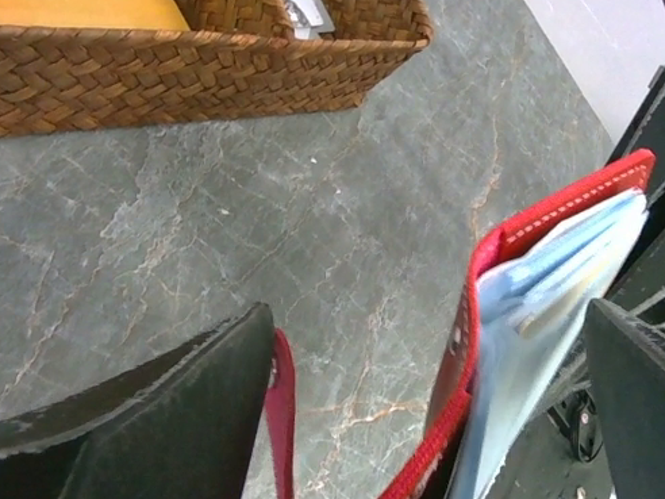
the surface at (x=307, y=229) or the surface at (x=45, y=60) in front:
surface at (x=45, y=60)
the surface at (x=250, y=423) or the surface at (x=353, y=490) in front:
surface at (x=250, y=423)
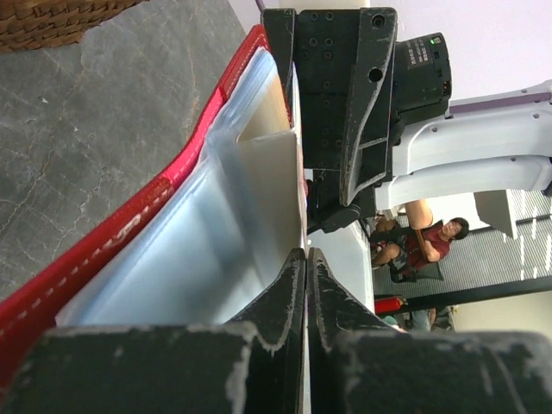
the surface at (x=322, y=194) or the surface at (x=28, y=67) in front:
surface at (x=28, y=67)
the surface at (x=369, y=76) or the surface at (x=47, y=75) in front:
surface at (x=369, y=76)
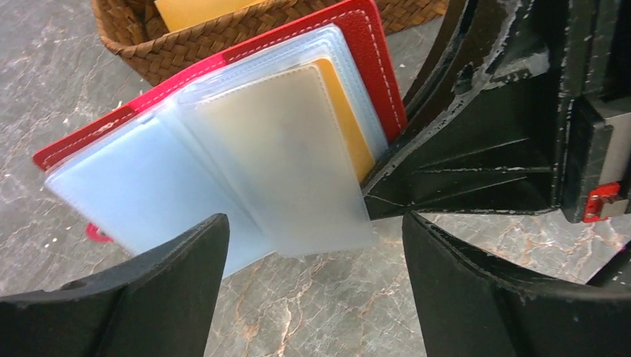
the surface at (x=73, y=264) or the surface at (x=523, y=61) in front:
surface at (x=523, y=61)
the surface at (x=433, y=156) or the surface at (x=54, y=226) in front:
surface at (x=433, y=156)
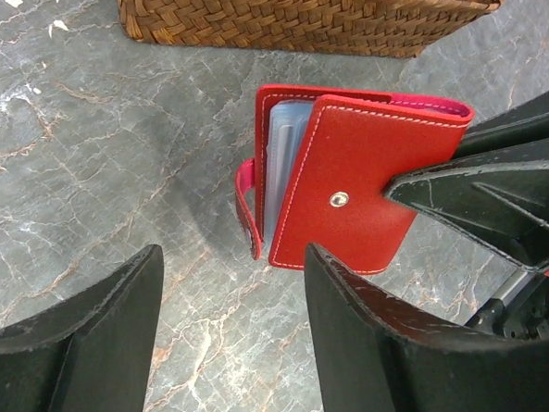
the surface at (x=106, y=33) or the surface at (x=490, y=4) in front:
surface at (x=106, y=33)
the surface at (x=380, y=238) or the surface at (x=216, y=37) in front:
surface at (x=380, y=238)
